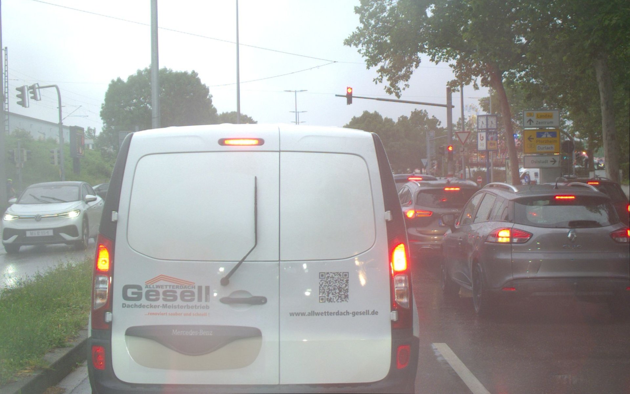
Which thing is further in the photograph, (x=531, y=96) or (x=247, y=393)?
(x=531, y=96)

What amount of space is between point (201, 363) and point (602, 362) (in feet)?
22.3

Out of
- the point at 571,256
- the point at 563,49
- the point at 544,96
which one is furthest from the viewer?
the point at 544,96

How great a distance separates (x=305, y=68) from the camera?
5601 mm

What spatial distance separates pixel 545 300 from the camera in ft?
38.1

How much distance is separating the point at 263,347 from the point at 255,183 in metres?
0.81

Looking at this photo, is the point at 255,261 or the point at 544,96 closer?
the point at 255,261

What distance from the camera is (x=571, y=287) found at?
450 inches

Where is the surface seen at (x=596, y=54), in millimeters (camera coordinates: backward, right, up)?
(-29260, 7379, 3565)

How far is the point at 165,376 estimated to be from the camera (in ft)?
18.3

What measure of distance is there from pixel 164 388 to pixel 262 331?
0.56 metres

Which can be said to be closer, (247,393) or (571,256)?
(247,393)

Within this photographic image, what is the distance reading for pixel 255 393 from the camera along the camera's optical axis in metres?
5.56

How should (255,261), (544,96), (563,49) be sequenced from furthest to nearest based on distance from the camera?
(544,96) → (563,49) → (255,261)

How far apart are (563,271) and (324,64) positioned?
6552 millimetres

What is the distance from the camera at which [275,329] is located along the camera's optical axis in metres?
5.61

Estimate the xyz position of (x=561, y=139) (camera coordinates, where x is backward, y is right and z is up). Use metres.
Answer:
(-43.57, 9.62, 2.07)

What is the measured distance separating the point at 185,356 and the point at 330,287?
2.60ft

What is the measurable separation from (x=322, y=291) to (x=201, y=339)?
640mm

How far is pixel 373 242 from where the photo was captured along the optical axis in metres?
5.64

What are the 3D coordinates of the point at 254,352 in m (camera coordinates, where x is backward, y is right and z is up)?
(-5.54, -0.29, -0.78)

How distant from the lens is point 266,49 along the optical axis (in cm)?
559

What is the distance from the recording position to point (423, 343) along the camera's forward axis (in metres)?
5.63
